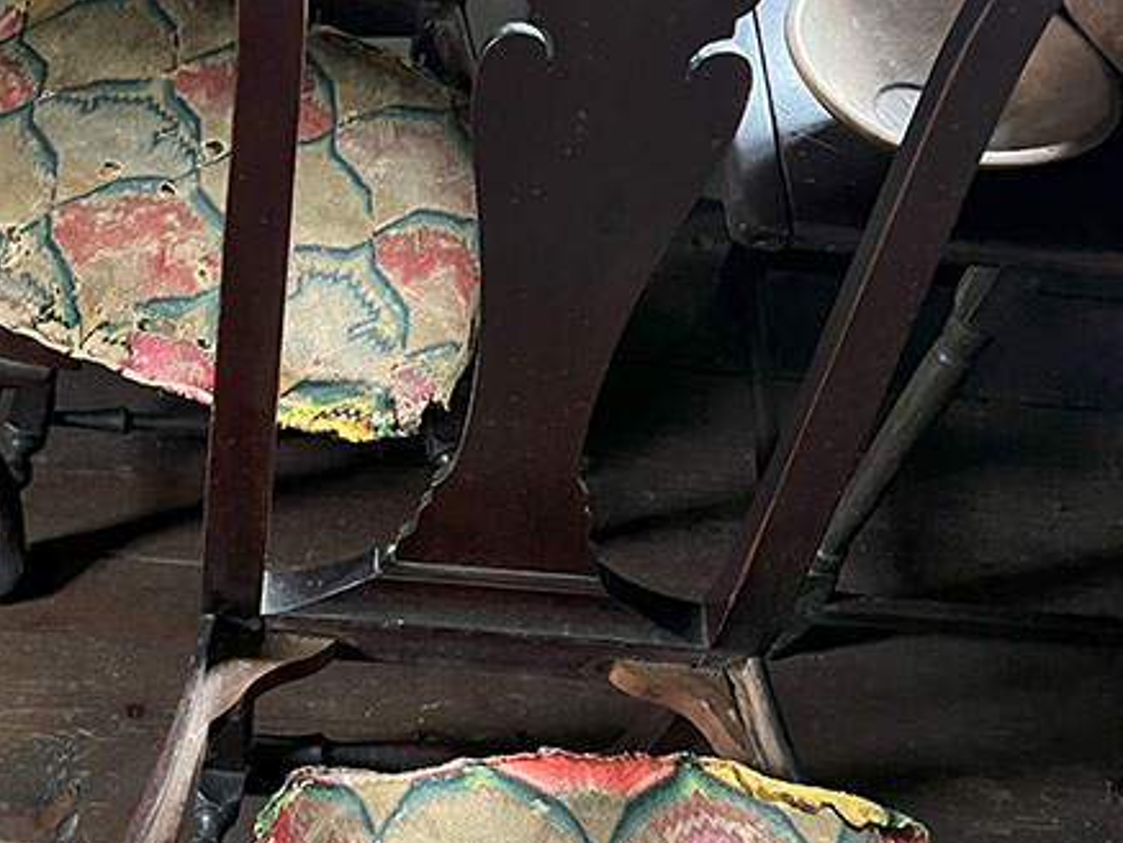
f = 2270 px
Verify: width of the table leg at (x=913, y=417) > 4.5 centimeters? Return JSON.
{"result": false}
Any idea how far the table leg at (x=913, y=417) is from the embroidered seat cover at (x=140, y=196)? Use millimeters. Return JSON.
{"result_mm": 677}
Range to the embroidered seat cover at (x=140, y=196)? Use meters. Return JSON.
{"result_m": 1.632}
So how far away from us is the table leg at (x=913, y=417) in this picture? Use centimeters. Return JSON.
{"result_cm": 187.1}
